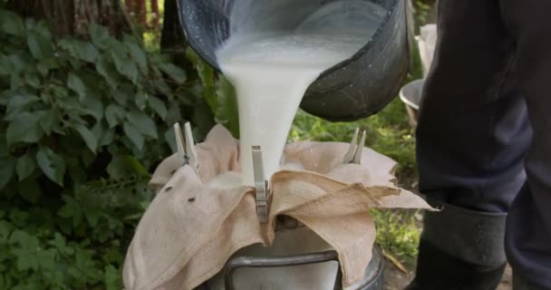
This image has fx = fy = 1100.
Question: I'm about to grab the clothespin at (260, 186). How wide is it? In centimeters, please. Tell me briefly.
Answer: The clothespin at (260, 186): about 1.2 centimetres.

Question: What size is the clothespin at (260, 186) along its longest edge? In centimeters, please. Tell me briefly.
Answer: It measures roughly 7.3 centimetres.

